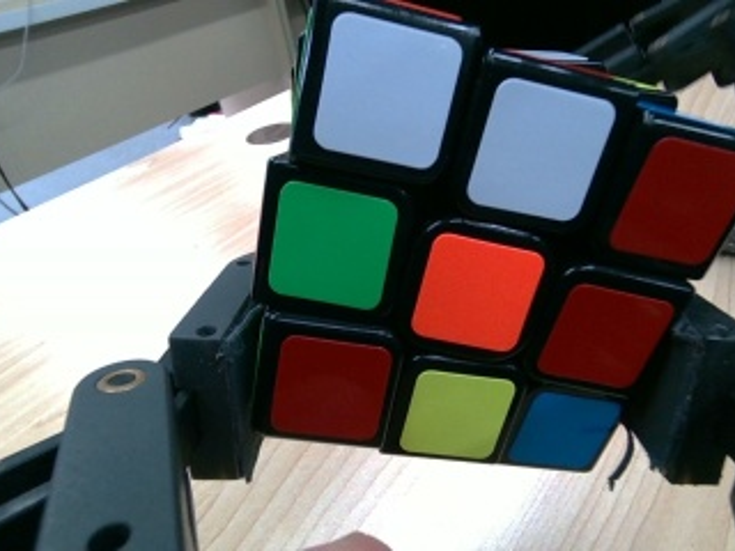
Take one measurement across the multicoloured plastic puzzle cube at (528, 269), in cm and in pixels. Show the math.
Real size ~ 6.5 cm
Edges: (265, 200), (680, 310)
Size in the image = sqrt((680 - 265)**2 + (310 - 200)**2) = 429 px
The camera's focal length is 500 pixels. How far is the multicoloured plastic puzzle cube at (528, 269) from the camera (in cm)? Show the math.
Depth = focal length * real size / size in the image = 500 * 6.5 / 429 = 7.6 cm
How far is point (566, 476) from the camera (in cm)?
16.6
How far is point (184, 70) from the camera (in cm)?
155.4
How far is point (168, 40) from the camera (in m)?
1.484
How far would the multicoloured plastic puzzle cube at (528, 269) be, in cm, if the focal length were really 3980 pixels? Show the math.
Depth = focal length * real size / size in the image = 3980 * 6.5 / 429 = 60.3 cm
